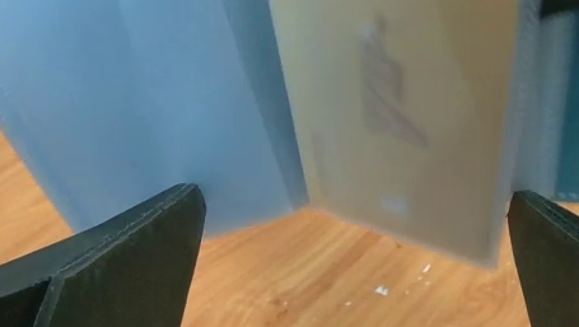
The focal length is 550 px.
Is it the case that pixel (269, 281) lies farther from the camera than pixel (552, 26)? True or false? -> true
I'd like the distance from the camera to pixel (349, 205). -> 16 cm
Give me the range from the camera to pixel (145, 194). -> 15 cm
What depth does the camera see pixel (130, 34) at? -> 13 cm
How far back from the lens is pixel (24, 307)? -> 8 cm
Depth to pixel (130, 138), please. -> 14 cm
